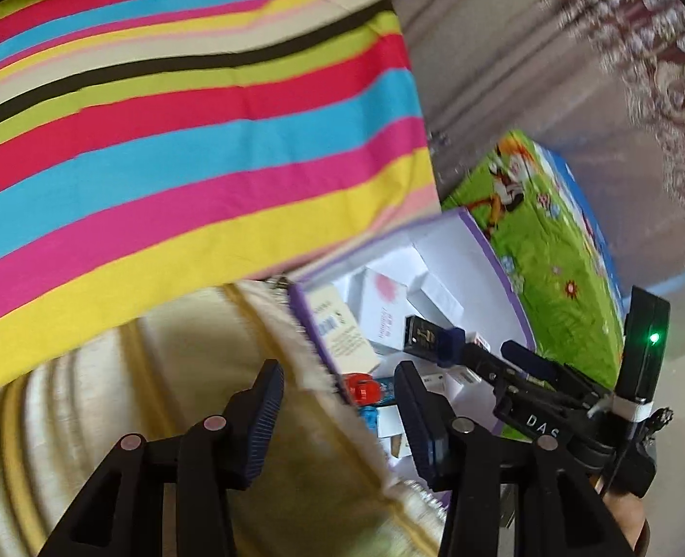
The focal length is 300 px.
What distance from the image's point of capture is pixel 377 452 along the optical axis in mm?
130

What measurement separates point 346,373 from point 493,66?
924 millimetres

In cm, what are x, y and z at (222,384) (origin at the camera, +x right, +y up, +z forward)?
(-4.9, -4.3, 11.1)

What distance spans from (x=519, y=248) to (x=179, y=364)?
2.118ft

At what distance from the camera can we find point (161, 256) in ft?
0.534

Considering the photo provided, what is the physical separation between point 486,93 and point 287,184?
2.772 ft

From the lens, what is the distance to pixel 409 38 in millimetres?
486

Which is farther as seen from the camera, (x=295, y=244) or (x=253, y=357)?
(x=295, y=244)

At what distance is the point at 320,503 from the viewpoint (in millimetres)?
89

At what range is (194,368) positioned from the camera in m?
0.111

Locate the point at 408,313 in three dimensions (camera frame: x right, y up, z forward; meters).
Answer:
(0.088, -0.046, 0.393)

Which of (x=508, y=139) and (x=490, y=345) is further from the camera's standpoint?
(x=508, y=139)

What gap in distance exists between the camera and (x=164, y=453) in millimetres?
63

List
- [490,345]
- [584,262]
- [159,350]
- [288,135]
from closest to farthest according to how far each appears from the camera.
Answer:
[159,350], [288,135], [490,345], [584,262]

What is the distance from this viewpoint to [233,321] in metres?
0.142

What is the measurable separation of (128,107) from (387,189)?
0.253 meters

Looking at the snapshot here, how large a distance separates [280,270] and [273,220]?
40 millimetres

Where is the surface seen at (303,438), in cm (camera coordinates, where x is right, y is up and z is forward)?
(-1.6, -6.5, 10.9)

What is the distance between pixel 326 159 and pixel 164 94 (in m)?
0.175

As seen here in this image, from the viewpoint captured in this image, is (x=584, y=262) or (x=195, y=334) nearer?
(x=195, y=334)

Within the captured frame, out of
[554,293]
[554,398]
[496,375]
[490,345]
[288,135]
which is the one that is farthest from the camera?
[554,293]

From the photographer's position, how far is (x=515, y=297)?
36.9 cm

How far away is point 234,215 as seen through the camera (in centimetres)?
20.1
